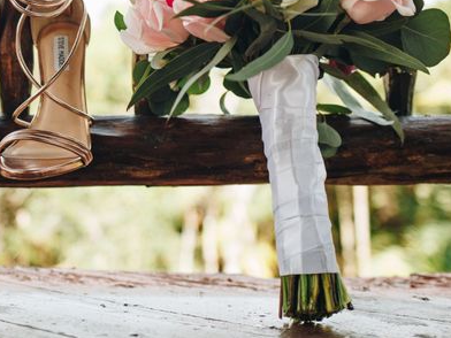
Between the spot at column 53, row 86 and the white ribbon wrap, the object deeper in the scene is the spot at column 53, row 86.
The z-distance from the camera to the spot at column 207, row 147 is 127cm.
As for the eucalyptus leaf near column 175, row 69 and the spot at column 43, row 91, the farther away is the spot at column 43, row 91.
Of the spot at column 61, row 120 and the bridal bouquet, nearest the camera position is the bridal bouquet.
